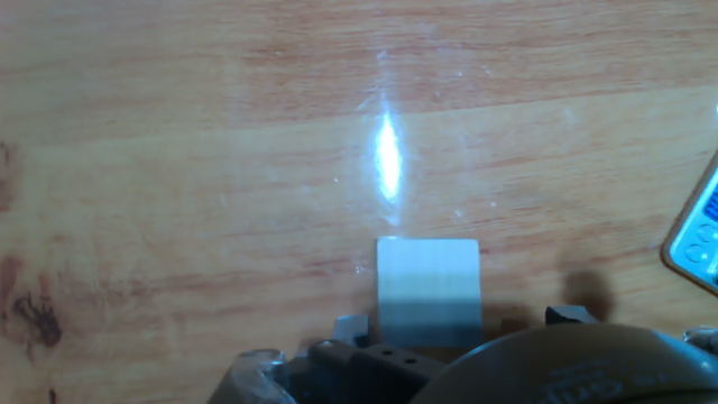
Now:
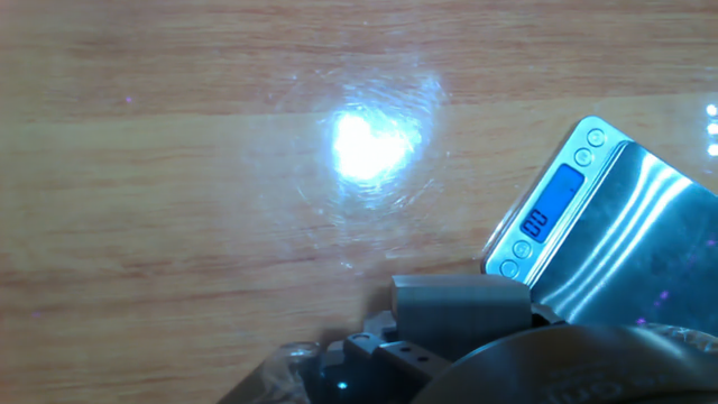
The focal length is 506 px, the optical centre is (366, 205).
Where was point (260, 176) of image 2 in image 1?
[432, 172]
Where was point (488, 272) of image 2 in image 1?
[673, 258]
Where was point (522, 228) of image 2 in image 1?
[704, 212]
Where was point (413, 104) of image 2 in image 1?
[581, 94]
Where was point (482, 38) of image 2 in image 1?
[646, 28]
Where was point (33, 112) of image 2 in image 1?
[209, 120]
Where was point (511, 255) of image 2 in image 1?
[696, 239]
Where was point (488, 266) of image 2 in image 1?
[673, 252]
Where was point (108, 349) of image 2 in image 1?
[291, 347]
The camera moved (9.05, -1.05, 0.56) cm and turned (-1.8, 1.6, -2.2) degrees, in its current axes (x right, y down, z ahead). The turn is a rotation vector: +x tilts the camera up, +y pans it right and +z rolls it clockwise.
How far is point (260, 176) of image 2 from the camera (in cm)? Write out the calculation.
In image 1: (432, 172)
Lens distortion: small
Without the rotation = (432, 172) rotated by (1.8, -1.6, 2.2) degrees = (419, 158)
Shift in x = 419 - 260 = 159 px
Pixels from centre = 419 - 366 = 53 px
Depth = (focal length * move right - pixels from centre * move ahead) / shift = (506 * 9.05 - 53 * 0.56) / 159 = (4579.3 - 29.68) / 159 = 4549.62 / 159 = 28.6 cm
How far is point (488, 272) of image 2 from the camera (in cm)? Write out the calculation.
In image 1: (673, 258)
Lens distortion: small
Without the rotation = (673, 258) rotated by (1.8, -1.6, 2.2) degrees = (651, 252)
Shift in x = 651 - 488 = 163 px
Pixels from centre = 651 - 366 = 285 px
Depth = (focal length * move right - pixels from centre * move ahead) / shift = (506 * 9.05 - 285 * 0.56) / 163 = (4579.3 - 159.6) / 163 = 4419.7 / 163 = 27.1 cm
